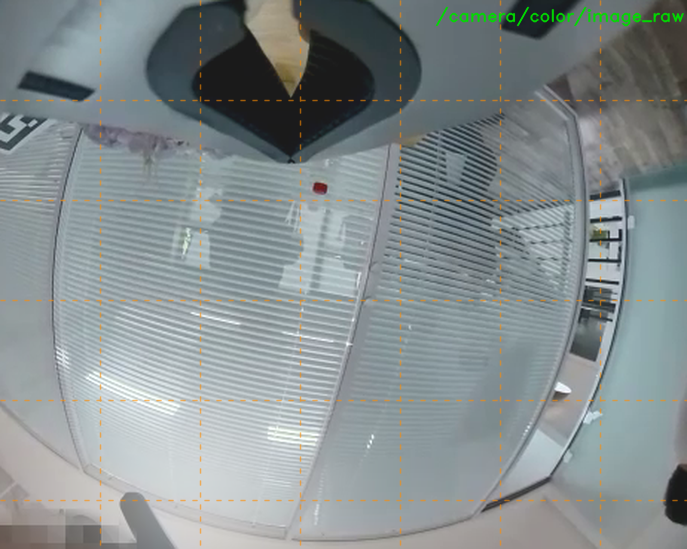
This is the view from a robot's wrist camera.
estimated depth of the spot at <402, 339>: 0.650 metres.
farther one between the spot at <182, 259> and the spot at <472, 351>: The spot at <472, 351>.
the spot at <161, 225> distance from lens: 0.481 metres.
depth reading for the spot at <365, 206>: 0.602 metres.
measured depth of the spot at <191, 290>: 0.515 metres.
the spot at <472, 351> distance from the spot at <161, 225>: 1.039 metres.
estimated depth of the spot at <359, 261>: 0.610 metres.
